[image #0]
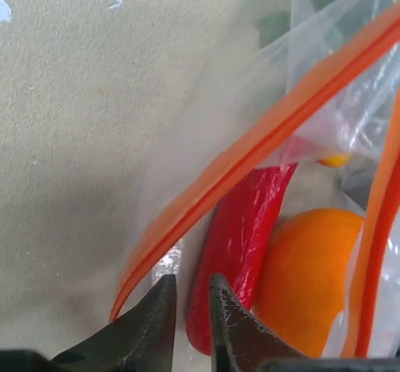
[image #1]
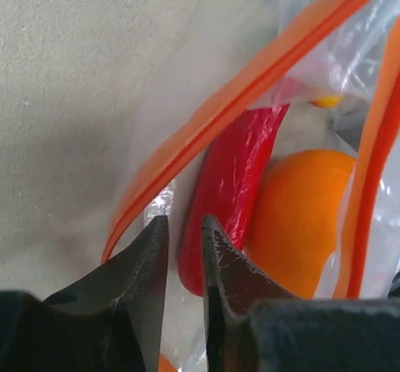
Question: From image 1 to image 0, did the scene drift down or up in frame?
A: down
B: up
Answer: A

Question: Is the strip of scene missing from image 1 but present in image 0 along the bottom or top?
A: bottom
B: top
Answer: B

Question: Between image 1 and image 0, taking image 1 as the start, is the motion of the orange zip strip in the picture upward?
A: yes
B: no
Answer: B

